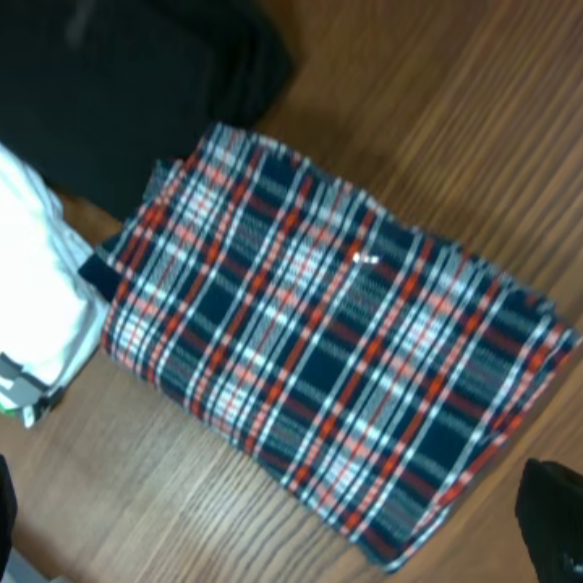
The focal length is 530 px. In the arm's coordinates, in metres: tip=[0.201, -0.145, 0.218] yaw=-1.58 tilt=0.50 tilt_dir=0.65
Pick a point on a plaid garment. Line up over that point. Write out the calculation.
Plaid garment: at (339, 339)
Going straight down, the gripper lands at: (395, 342)
Offset right in the image ≈ -0.029 m
Offset up in the image ≈ 0.001 m
Image right, in the arm's axes = (cos(yaw), sin(yaw)) = (cos(-1.58), sin(-1.58)) = (-0.009, -1.000)
Image up, in the arm's axes = (-sin(yaw), cos(yaw)) = (1.000, -0.009)
Move = offset right · image right + offset up · image up = -0.029 · (-0.009, -1.000) + 0.001 · (1.000, -0.009) = (0.001, 0.029) m
New position = tip + move = (0.201, -0.145) + (0.001, 0.029) = (0.202, -0.116) m
Distance to move = √(0.001² + 0.029²) = 0.029 m
Lined up before moving (within 0.02 m)? 0.029 ≥ 0.02, so no
